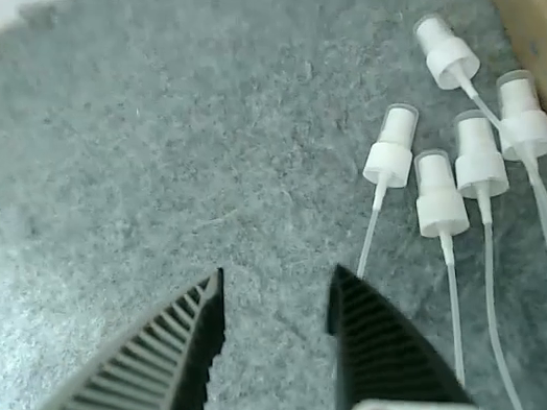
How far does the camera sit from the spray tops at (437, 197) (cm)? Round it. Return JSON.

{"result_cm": 23}

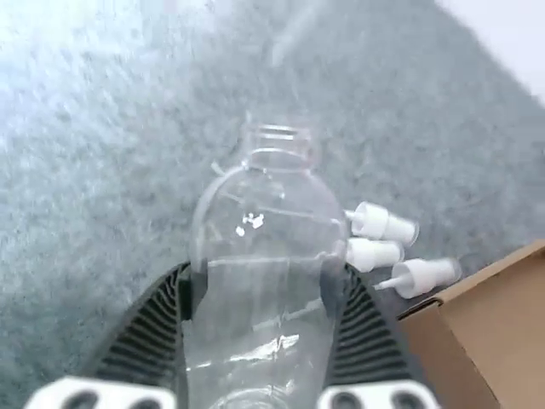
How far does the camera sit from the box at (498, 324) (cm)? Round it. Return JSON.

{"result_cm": 26}

